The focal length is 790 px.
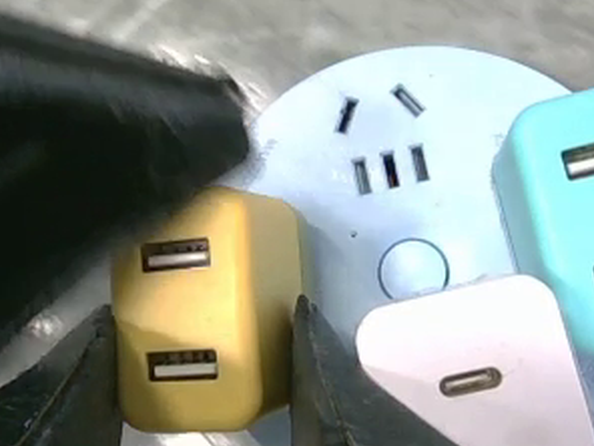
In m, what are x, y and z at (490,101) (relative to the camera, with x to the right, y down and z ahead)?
(0.039, -0.025, 0.164)

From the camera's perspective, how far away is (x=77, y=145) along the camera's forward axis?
3.65 inches

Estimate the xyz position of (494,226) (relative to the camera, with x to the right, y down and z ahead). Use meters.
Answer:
(0.039, 0.001, 0.161)

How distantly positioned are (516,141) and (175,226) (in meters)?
0.060

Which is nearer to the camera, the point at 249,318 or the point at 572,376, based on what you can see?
the point at 572,376

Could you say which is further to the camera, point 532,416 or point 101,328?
point 101,328

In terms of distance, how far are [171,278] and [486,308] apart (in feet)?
0.171

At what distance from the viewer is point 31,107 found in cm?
8.6

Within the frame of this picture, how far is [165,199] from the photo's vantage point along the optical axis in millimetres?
107

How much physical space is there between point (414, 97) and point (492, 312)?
0.264 feet

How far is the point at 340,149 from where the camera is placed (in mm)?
171

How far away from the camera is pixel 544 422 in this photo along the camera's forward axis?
9.4cm

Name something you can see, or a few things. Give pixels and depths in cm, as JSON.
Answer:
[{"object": "round hub", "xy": [420, 115], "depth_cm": 16.8}, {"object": "white plug", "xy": [480, 376], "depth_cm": 9.6}, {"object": "yellow plug", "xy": [201, 312], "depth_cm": 12.5}]

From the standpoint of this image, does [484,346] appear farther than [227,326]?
No

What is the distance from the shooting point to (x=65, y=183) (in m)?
0.095

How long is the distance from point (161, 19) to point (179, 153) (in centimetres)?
10.9

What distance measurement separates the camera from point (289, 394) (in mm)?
139

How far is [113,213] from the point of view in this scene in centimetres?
10.2
